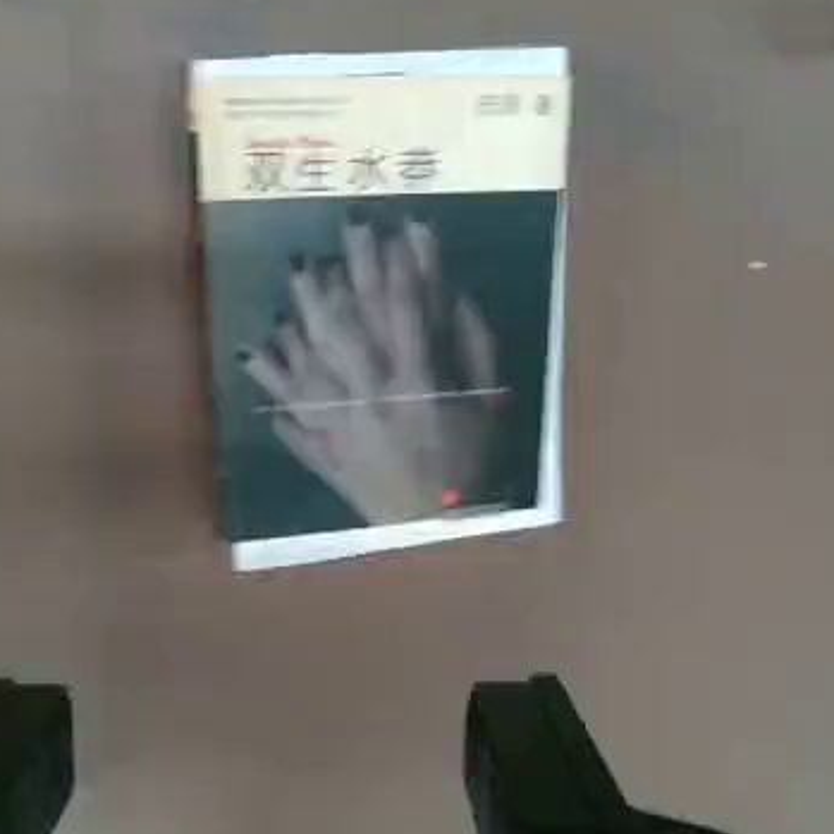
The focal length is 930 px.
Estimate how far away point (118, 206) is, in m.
0.436
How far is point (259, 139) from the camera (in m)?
0.397
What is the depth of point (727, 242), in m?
0.520
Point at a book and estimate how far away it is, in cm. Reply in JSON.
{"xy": [383, 192], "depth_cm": 41.5}
